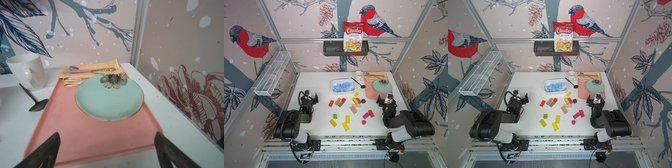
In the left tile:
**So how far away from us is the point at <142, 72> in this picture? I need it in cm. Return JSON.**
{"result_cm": 52.5}

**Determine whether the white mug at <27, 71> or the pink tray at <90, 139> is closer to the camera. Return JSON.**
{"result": "pink tray"}

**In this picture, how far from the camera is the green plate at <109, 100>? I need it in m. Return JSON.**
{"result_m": 0.277}

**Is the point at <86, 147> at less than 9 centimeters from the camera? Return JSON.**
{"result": false}

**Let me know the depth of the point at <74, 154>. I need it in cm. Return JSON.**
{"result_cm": 17.2}

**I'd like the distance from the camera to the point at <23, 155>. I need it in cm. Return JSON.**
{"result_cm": 16.8}

